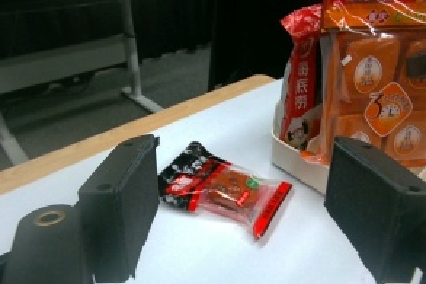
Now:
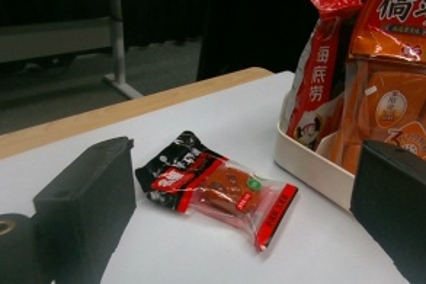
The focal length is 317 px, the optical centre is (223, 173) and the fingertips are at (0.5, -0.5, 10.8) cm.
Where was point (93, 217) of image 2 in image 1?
[130, 210]
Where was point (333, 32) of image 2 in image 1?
[310, 49]
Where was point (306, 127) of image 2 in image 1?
[295, 131]
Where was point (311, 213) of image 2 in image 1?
[304, 205]
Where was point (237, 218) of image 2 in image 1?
[238, 213]
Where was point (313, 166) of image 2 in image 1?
[304, 166]
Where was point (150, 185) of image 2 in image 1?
[165, 190]
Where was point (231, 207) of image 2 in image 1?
[233, 204]
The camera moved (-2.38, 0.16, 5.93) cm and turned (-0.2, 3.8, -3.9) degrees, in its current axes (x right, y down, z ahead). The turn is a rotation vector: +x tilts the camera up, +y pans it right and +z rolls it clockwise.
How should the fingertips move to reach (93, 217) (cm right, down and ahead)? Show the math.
Same point in image 1: (130, 210)
Lens distortion: small
With the camera's turn undone = (130, 210) rotated by (0.2, -3.8, 3.9) degrees = (104, 202)
Parallax in y = 202 - 217 = -15 px
Pixels from centre = 202 - 173 = 29 px
Depth = (focal length × move down - pixels from centre × move ahead) / parallax = (317 × 0.16 - 29 × 5.93) / (-15) = (50.72 - 171.97) / (-15) = -121.25 / (-15) = 8.1 cm
Right of the camera = (x - centre x) × depth / focal length = (93 - 223) × 8.1 / 317 = -3.3 cm
Down from the camera = (y - centre y) × depth / focal length = (217 - 173) × 8.1 / 317 = 1.1 cm
From the fingertips = (right, down, depth) - fingertips = (-3.3, 1.1, 8.1) - (0.5, -0.5, 10.8) = (-3.8, 1.6, -2.7) cm
Between the fingers? maybe
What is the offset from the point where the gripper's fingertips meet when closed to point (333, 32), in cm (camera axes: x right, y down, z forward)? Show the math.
Same point in image 1: (310, 49)
Lens distortion: small
With the camera's turn undone = (310, 49) rotated by (0.2, -3.8, 3.9) degrees = (296, 55)
Parallax in x = 296 - 333 = -37 px
Pixels from centre = 296 - 223 = 73 px
Depth = (focal length × move right - pixels from centre × move ahead) / parallax = (317 × (-2.38) - 73 × 5.93) / (-37) = (-754.46 - 432.89) / (-37) = -1187.35 / (-37) = 32.1 cm
Right of the camera = (x - centre x) × depth / focal length = (333 - 223) × 32.1 / 317 = 11.1 cm
Down from the camera = (y - centre y) × depth / focal length = (32 - 173) × 32.1 / 317 = -14.3 cm
From the fingertips = (right, down, depth) - fingertips = (11.1, -14.3, 32.1) - (0.5, -0.5, 10.8) = (10.6, -13.8, 21.3) cm
Between the fingers? no
